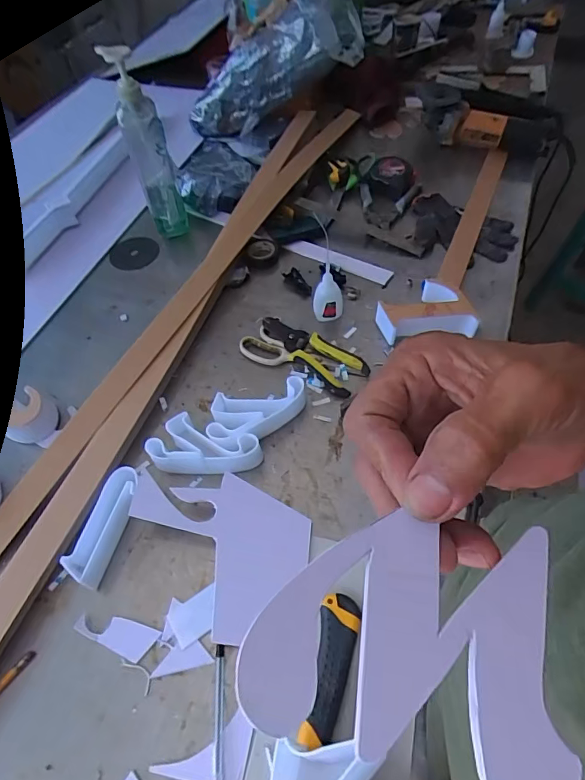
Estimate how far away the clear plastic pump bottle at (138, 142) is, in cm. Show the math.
Opposite edges: (112, 46), (180, 236)
Actual span ≈ 33.0 cm
Span in the image = √((180 − 112)² + (236 − 46)²) = 202 px
Focal length ≈ 450 px
Distance from the camera = focal length × actual span / span in the image = 450 × 33.0 / 202 = 73.5 cm
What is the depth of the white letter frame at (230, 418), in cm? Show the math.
Opposite edges: (144, 450), (303, 409)
Actual span ≈ 21.1 cm
Span in the image = √((303 − 144)² + (450 − 409)²) = 164 px
Distance from the camera = focal length × actual span / span in the image = 450 × 21.1 / 164 = 57.9 cm
